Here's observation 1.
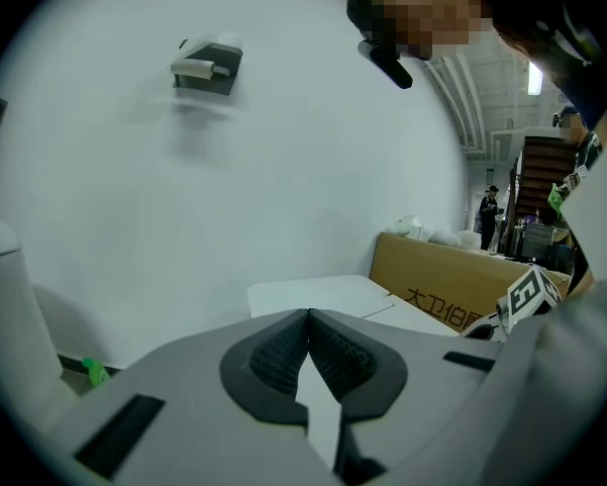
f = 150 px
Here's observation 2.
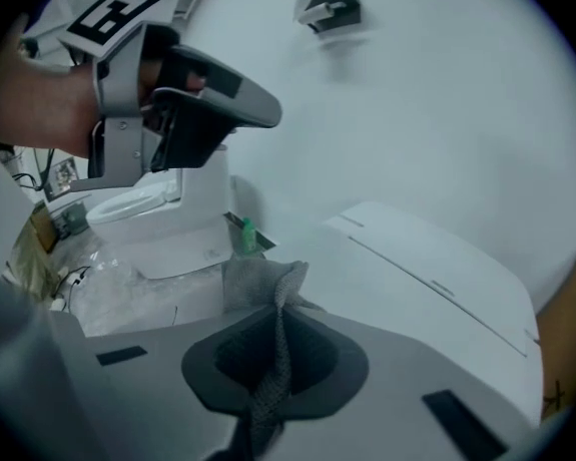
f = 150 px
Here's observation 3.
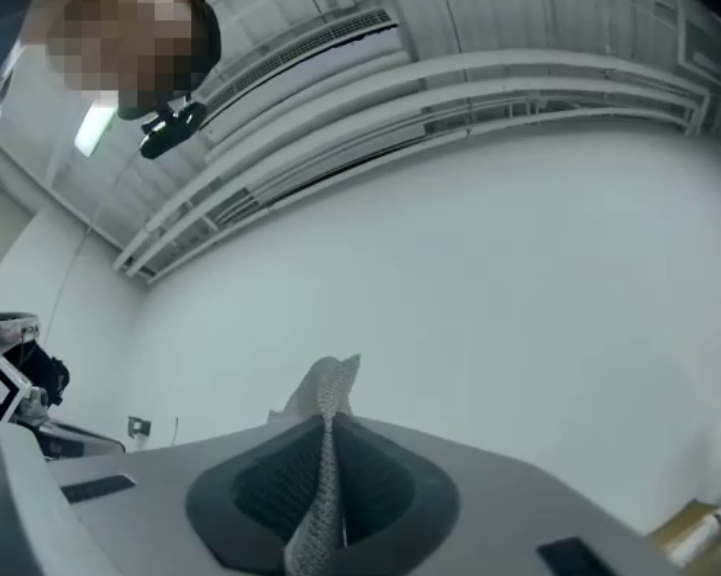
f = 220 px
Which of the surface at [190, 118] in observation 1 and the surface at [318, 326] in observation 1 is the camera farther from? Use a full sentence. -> Checking the surface at [190, 118] in observation 1 against the surface at [318, 326] in observation 1, the farther from the camera turns out to be the surface at [190, 118] in observation 1.
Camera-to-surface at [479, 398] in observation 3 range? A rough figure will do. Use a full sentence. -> Relative to the camera, the surface at [479, 398] in observation 3 sits at a depth of 57 centimetres.
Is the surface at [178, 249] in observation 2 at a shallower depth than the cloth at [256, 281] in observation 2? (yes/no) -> No.
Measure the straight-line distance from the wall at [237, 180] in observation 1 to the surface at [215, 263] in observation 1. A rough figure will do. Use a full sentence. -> As the crow flies, the wall at [237, 180] in observation 1 to the surface at [215, 263] in observation 1 is 25 centimetres.
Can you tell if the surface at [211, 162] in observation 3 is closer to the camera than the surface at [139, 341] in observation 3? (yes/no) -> Yes.
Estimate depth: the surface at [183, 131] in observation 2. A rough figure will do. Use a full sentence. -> From the look of it, the surface at [183, 131] in observation 2 is 10 centimetres from the camera.
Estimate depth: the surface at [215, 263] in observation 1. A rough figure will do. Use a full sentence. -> Along the camera's viewing axis, the surface at [215, 263] in observation 1 is 42 centimetres out.
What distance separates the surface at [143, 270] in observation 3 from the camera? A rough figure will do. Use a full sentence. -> Relative to the camera, the surface at [143, 270] in observation 3 sits at a depth of 201 centimetres.
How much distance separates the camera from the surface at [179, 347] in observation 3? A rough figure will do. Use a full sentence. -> The z-distance from the camera to the surface at [179, 347] in observation 3 is 122 centimetres.
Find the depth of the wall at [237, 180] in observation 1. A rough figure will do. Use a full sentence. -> Seen from the camera, the wall at [237, 180] in observation 1 lies at a depth of 39 centimetres.
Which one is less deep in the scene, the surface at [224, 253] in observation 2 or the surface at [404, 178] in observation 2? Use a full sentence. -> Between the surface at [224, 253] in observation 2 and the surface at [404, 178] in observation 2, the lens is nearest to the surface at [404, 178] in observation 2.
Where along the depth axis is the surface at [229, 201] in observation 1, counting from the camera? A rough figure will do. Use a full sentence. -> The distance from the camera to the surface at [229, 201] in observation 1 is 40 centimetres.
